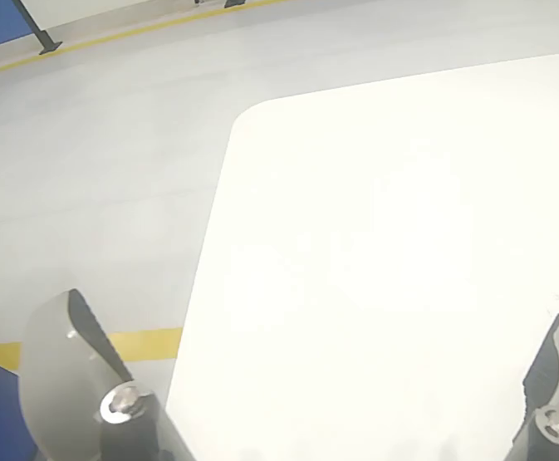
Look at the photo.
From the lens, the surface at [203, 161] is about 74.8 in away.
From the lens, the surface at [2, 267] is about 72.1 in away.
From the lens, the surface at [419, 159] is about 16.9 in away.
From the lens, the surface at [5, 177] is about 92.0 in away.
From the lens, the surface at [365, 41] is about 85.5 in away.
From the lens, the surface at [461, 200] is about 14.6 in away.
